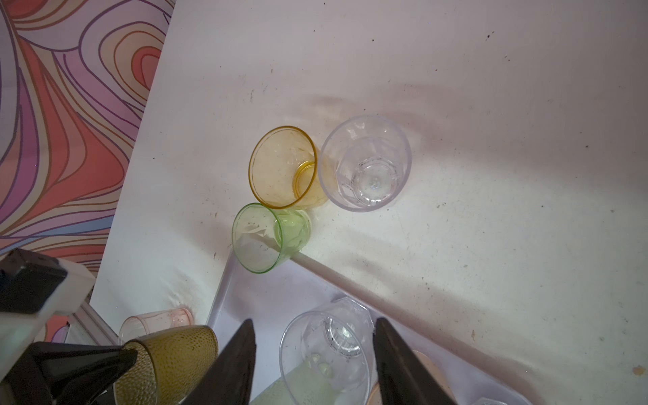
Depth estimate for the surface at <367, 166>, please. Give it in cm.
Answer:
29.2
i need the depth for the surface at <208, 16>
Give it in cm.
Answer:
47.1
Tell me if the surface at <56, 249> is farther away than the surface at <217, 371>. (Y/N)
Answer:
Y
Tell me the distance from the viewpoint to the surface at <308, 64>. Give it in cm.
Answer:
35.3
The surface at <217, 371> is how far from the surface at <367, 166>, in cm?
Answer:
26.2
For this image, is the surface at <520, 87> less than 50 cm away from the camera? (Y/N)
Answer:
Y
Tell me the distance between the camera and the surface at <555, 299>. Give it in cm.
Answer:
20.8
